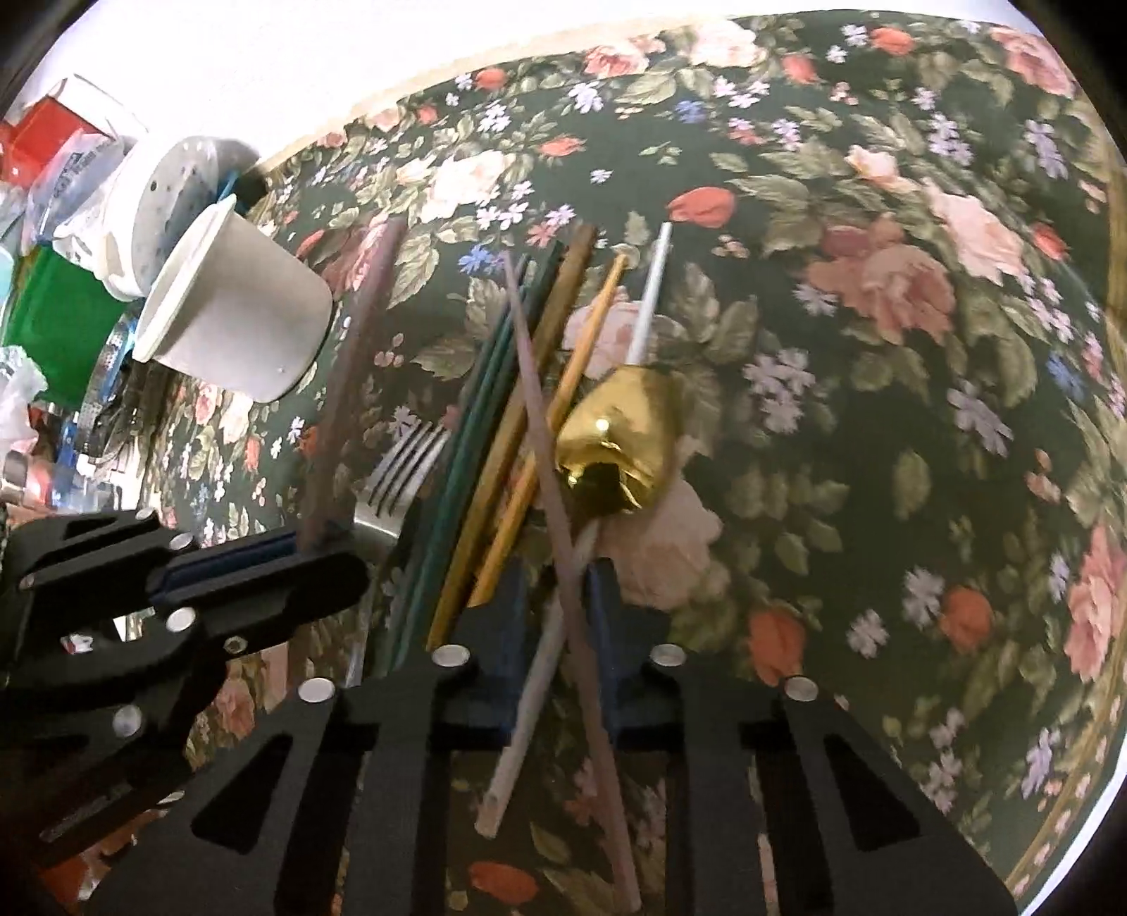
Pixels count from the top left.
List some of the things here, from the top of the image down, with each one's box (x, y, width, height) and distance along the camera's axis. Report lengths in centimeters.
- white stick: [625, 222, 47, 144], 13.7 cm
- brown wooden stick: [428, 225, 169, 425], 14.5 cm
- silver fork: [345, 421, 105, 265], 14.9 cm
- white stick: [475, 520, 124, 318], 11.8 cm

